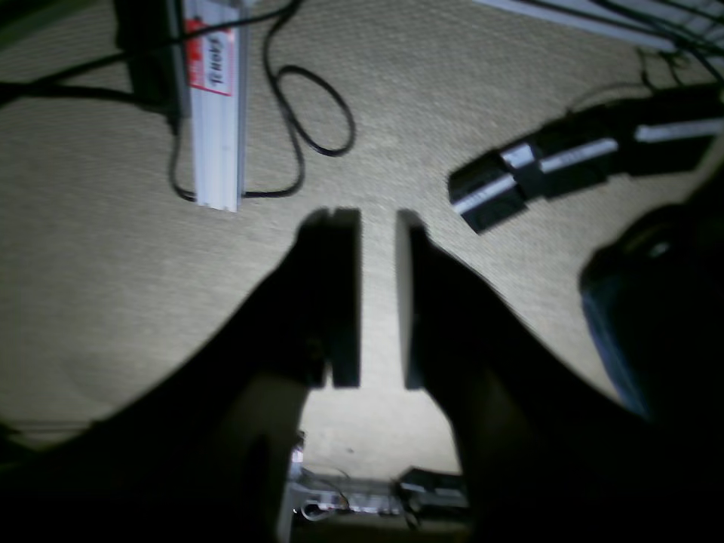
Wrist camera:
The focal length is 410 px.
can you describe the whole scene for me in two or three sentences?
the view looks past two dark gripper fingers onto a beige, fabric-like surface. a silver bar with a red and white label is at the top left with thin black cable looped around it, and a black segmented object with pale strips is at the right. some metal parts and wires show along the bottom, and the edges of the picture are quite dark.
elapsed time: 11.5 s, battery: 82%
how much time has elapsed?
11.5 s
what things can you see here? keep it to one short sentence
a black two-fingered gripper, a silver metal bar with a red and white label, some black cables and a black segmented object on a beige surface.
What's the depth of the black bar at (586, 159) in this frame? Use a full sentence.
The distance from the camera to the black bar at (586, 159) is 23.1 inches.
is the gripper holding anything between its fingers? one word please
no
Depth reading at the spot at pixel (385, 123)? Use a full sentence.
Relative to the camera, the spot at pixel (385, 123) sits at a depth of 23.3 inches.
